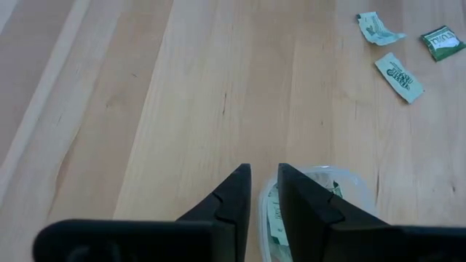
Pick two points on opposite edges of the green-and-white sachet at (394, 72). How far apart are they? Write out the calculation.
Actual size ≈ 6.1 cm
Endpoints: (381, 58), (417, 97)
Size in pixels = √((417 - 381)² + (97 - 58)²) = 53 px
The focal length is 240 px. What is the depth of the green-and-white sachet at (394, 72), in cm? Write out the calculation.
Distance = focal length · actual size / size in pixels = 240 · 6.1 / 53 = 27.6 cm
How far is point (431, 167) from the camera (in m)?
0.247
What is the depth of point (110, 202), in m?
0.187
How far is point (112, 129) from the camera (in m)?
0.204
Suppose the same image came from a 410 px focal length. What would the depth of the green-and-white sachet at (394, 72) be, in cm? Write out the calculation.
Distance = focal length · actual size / size in pixels = 410 · 6.1 / 53 = 47.2 cm
